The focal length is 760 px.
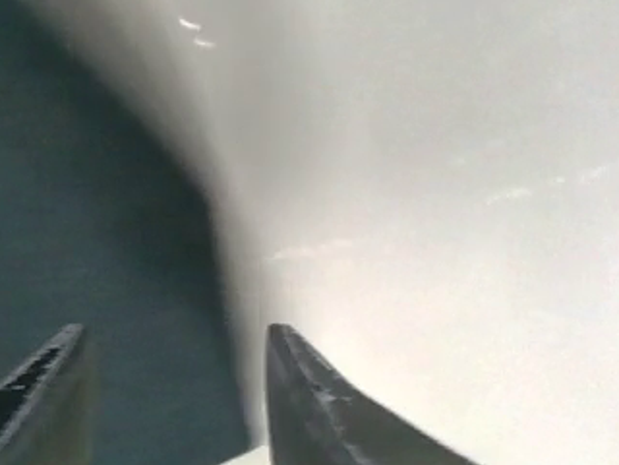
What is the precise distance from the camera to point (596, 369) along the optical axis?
0.663ft

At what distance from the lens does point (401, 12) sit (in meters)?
0.169

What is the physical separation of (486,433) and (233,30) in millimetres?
125

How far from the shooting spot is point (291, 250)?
0.631ft

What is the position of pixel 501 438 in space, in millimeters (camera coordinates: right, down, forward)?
(51, 55, 211)

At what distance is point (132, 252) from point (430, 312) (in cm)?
7.7

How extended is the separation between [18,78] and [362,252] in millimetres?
94

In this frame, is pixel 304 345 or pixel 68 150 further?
pixel 68 150

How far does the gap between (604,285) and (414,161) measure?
5.5cm

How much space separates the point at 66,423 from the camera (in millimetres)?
105

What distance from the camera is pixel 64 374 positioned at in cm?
10.9

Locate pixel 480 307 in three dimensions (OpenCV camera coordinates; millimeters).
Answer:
(42, 19, 196)

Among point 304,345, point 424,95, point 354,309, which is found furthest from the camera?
point 354,309

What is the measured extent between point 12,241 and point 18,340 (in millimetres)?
29

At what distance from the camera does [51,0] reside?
0.170 m

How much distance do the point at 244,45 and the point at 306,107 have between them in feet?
0.066

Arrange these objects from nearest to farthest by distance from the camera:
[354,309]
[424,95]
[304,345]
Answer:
[304,345]
[424,95]
[354,309]

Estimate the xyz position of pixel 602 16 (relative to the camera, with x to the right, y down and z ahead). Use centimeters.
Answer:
(6.1, -4.5, 16.9)

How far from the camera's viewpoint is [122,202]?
0.187 meters

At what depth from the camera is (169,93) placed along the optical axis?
7.00 inches

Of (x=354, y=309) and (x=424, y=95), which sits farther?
(x=354, y=309)

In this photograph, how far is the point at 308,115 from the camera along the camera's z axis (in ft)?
0.586

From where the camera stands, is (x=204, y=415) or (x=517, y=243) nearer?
(x=517, y=243)
